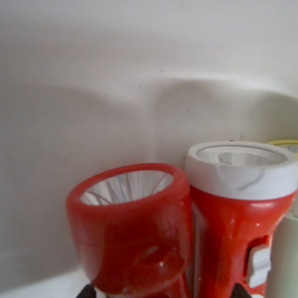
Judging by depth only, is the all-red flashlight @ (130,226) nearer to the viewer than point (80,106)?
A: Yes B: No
A
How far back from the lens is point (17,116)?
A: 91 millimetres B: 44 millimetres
A
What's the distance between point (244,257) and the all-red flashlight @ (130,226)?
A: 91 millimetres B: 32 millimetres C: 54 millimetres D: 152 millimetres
C
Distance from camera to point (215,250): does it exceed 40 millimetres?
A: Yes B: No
A
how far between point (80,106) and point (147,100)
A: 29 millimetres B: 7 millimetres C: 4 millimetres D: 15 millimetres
A
